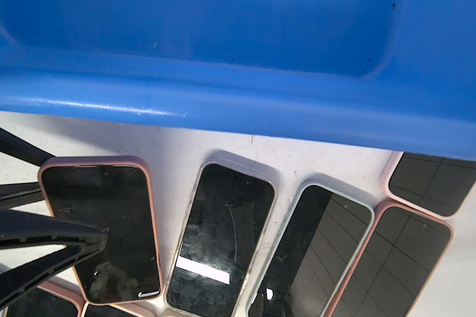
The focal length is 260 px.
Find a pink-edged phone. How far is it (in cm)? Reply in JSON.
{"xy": [431, 183], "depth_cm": 23.5}
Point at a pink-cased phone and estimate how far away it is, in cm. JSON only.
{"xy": [81, 162], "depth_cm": 17.0}
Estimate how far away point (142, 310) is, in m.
0.271
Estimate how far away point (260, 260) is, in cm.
26.2
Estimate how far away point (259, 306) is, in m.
0.267
